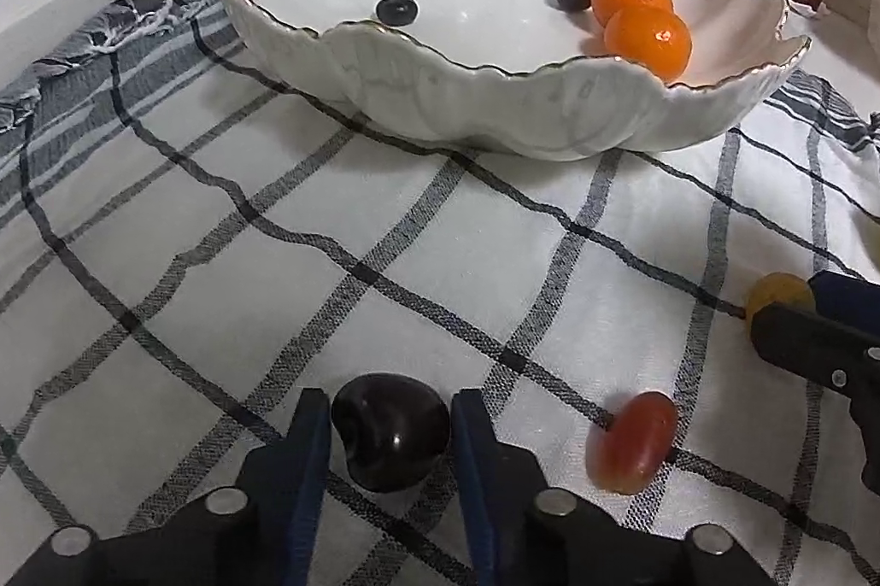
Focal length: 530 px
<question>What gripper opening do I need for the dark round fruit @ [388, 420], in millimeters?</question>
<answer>I'd say 25 mm.</answer>
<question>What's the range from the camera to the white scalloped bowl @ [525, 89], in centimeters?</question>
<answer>It's roughly 13 cm from the lens.</answer>
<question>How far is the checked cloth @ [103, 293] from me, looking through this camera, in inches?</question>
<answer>It's about 6 in away.</answer>
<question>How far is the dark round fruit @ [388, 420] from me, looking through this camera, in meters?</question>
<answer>Close to 0.11 m.</answer>
